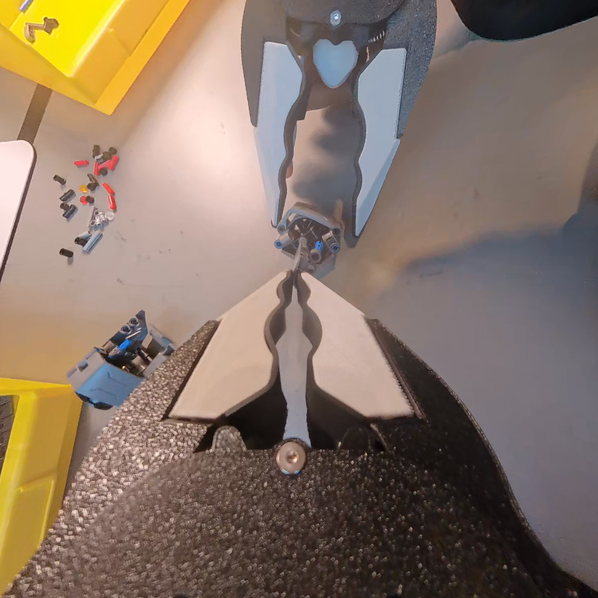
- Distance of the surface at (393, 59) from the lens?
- roughly 13.4 centimeters
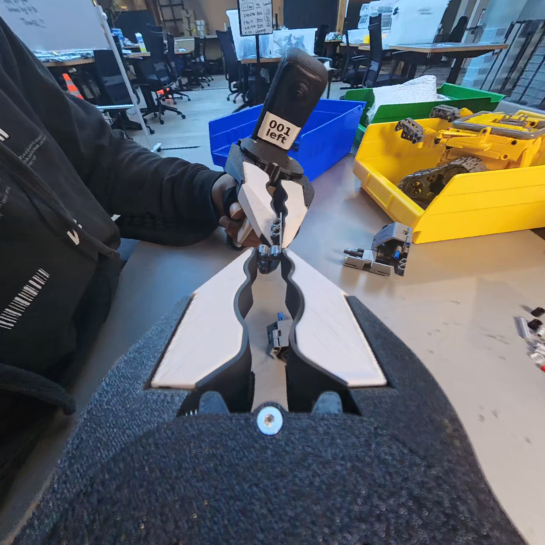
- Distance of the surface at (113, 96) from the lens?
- roughly 271.6 centimeters
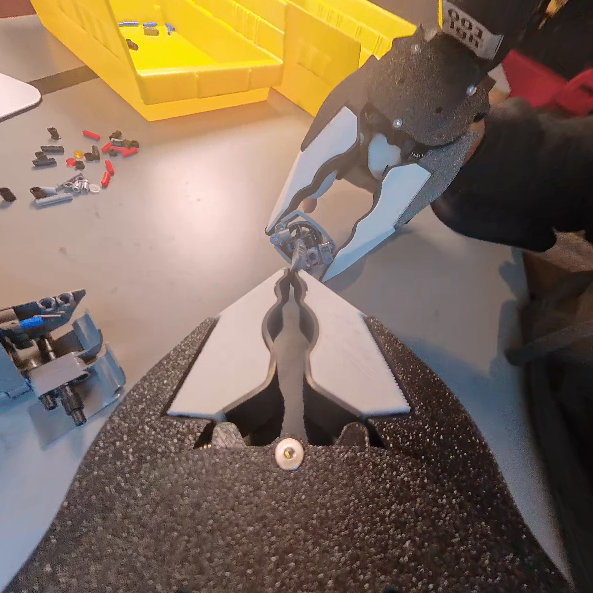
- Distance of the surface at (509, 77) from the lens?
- roughly 73.5 centimeters
